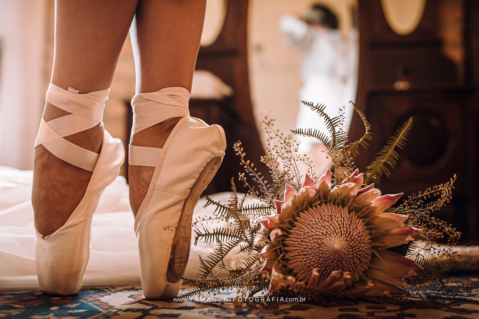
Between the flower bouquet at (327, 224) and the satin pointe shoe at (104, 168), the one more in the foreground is the flower bouquet.
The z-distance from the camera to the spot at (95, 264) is 0.77 m.
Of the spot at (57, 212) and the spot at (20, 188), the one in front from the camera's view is the spot at (57, 212).
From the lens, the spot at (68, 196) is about 0.65 m away.
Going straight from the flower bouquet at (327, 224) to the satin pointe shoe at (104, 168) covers 0.32 m.
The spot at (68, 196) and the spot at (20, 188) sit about 0.37 m from each other.
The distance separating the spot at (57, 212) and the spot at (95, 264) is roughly 0.15 m.
